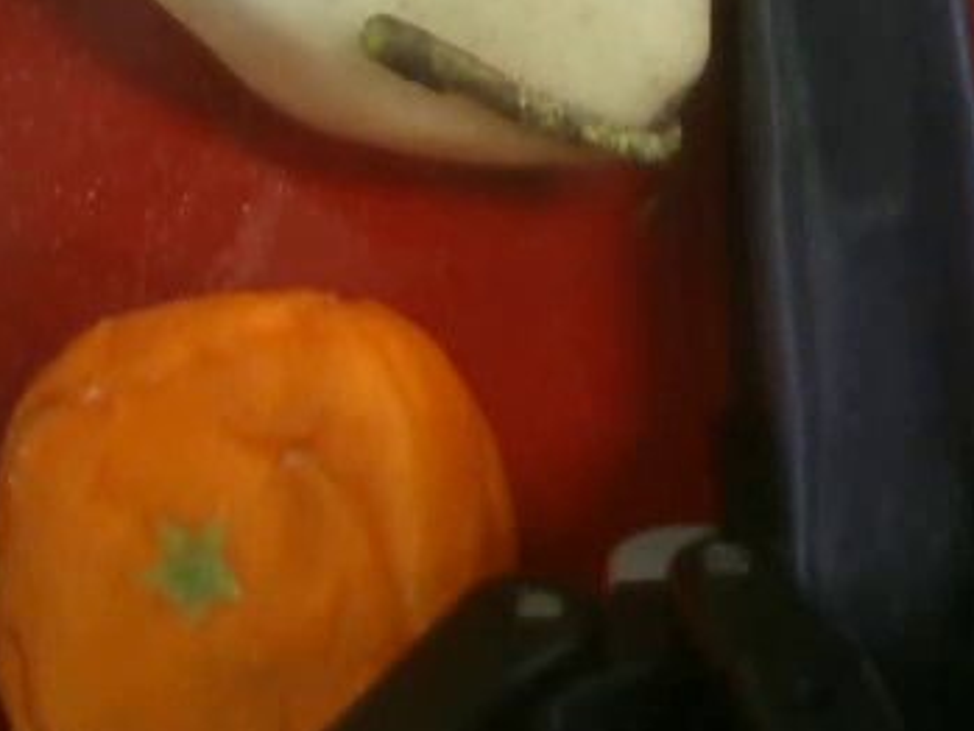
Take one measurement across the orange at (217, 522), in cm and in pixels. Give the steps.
Physical span ≈ 5.8 cm
Edges: (2, 714), (425, 338)
Span in the image = sqrt((425 - 2)^2 + (714 - 338)^2) = 566 px
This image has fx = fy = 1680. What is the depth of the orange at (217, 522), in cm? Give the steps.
Distance = focal length * physical span / span in the image = 1680 * 5.8 / 566 = 17.2 cm
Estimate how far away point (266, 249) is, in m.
0.231
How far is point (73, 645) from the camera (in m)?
0.169
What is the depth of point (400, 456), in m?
0.176
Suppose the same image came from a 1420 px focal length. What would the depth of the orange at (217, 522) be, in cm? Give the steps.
Distance = focal length * physical span / span in the image = 1420 * 5.8 / 566 = 14.6 cm
